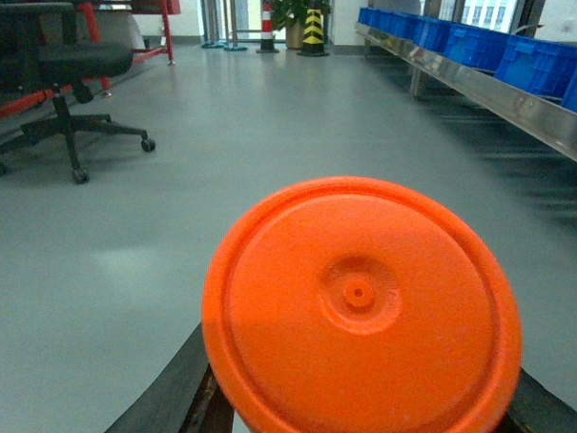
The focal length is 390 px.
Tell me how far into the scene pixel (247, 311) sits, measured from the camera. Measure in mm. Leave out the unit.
63

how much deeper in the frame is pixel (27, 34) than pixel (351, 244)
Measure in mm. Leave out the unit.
1170

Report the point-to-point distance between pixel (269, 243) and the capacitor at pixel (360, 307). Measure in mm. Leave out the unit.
19

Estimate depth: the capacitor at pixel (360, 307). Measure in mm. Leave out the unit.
63

